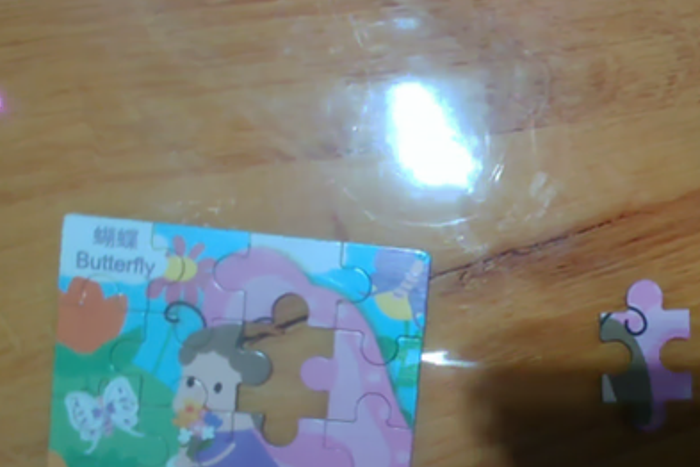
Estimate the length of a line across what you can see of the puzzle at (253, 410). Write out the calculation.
True span ≈ 12.0 cm
Endpoints: (53, 392), (413, 425)
Apparent span = √((413 - 53)² + (425 - 392)²) = 362 px
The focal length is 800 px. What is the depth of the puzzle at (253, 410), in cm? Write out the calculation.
Depth = focal length · true span / apparent span = 800 · 12.0 / 362 = 26.5 cm
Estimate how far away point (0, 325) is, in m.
0.27
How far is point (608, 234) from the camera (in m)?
0.27
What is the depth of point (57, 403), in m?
0.27
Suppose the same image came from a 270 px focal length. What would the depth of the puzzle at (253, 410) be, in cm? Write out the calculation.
Depth = focal length · true span / apparent span = 270 · 12.0 / 362 = 9.0 cm
